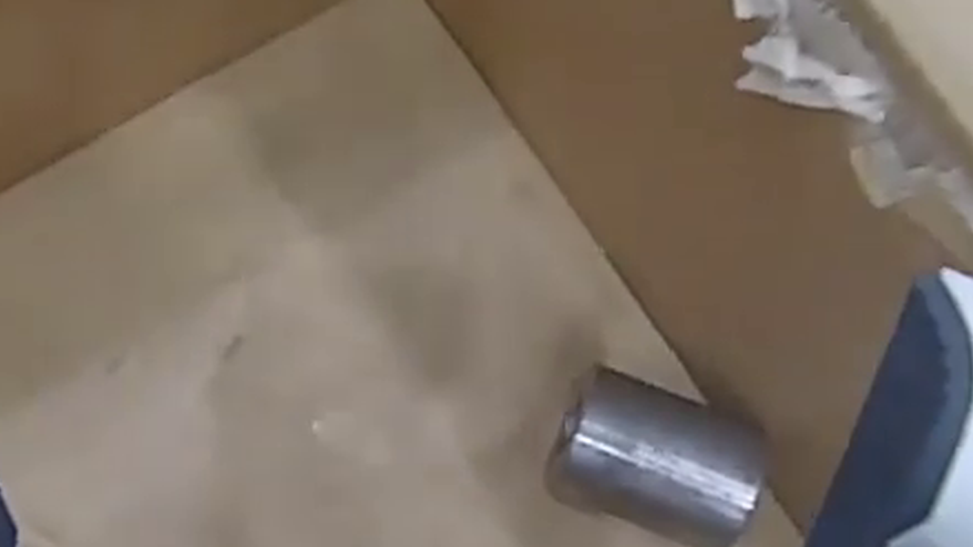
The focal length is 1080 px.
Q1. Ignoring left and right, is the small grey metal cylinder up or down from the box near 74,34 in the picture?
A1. down

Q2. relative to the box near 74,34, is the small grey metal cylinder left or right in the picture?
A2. right

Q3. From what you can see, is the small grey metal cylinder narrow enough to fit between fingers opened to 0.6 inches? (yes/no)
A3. No

